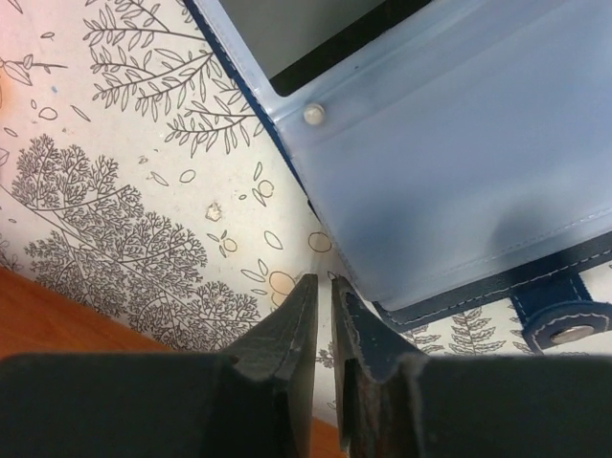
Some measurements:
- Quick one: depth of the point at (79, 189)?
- 17.0 cm
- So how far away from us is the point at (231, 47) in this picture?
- 12.6 cm
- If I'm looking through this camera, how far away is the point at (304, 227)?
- 14.7 cm
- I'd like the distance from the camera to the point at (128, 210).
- 16.7 cm
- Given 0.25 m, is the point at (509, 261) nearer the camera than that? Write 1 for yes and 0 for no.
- 1
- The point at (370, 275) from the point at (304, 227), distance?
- 2.9 cm
